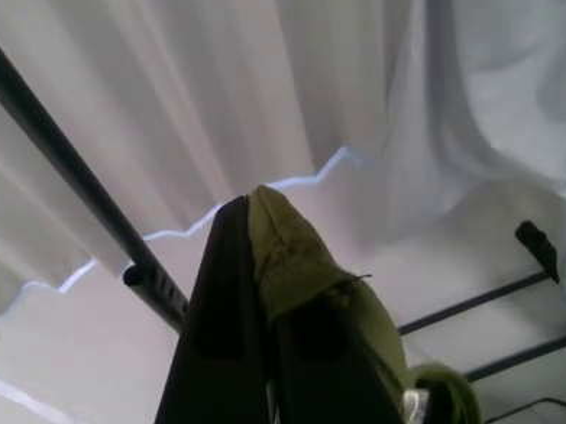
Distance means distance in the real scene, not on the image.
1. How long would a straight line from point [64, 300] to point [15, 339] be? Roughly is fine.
0.18 m.
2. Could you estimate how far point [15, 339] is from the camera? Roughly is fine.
1.26 m.
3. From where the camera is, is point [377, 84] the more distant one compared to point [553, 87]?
Yes.
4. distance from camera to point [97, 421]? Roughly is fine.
1.11 m.
